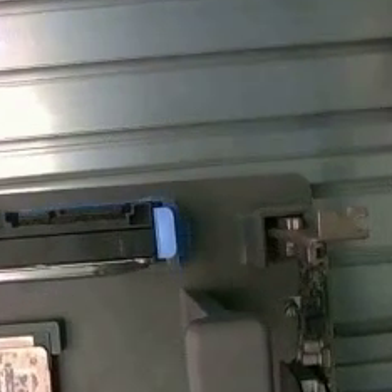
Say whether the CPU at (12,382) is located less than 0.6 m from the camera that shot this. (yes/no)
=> yes
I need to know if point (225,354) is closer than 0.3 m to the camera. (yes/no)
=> yes
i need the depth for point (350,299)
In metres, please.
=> 0.375 m
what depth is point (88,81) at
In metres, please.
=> 0.370 m
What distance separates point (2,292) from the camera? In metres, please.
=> 0.352 m
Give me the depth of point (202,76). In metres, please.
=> 0.375 m
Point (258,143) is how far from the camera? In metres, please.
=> 0.376 m
